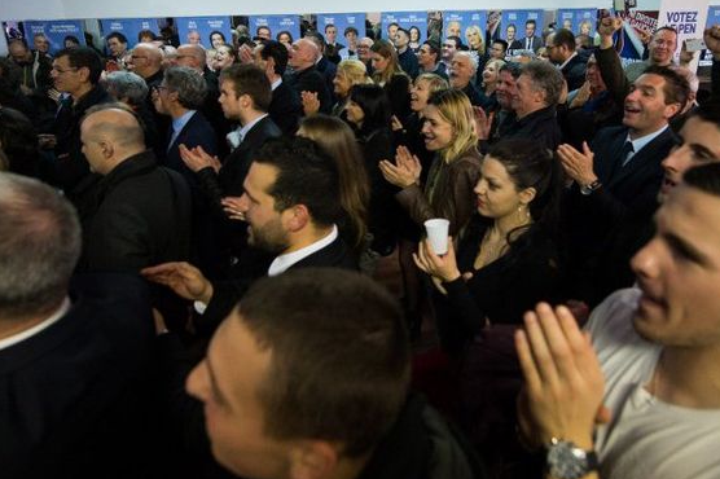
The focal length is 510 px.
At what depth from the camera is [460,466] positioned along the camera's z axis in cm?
92

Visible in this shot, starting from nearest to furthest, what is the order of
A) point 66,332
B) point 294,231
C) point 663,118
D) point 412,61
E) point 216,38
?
point 66,332 → point 294,231 → point 663,118 → point 412,61 → point 216,38

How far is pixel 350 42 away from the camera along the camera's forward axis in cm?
969

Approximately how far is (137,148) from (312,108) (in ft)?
8.54

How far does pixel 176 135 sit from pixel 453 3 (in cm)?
961

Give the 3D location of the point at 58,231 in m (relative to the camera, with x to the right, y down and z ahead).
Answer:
(-0.72, -0.02, 1.23)

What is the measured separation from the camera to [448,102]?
3.05m

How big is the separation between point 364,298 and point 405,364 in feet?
0.43

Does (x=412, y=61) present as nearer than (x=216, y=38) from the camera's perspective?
Yes

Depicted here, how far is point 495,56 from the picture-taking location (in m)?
8.55

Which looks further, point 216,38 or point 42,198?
point 216,38

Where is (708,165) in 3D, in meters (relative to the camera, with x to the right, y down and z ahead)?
(0.72, -0.15, 1.06)

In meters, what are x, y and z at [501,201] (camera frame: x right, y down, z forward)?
(0.61, -0.16, 2.20)

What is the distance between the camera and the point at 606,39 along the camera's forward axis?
385 centimetres

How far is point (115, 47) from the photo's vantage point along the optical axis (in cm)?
859

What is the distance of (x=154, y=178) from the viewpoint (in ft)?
7.77

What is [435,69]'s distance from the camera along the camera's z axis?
683 cm

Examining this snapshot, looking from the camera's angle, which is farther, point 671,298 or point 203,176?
point 203,176

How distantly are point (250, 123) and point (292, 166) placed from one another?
1.65 m

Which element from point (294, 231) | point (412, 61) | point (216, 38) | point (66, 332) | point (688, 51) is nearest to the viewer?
point (66, 332)

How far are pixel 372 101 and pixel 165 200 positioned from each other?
6.45ft

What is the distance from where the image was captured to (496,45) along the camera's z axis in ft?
27.9

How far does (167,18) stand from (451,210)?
8.63 m
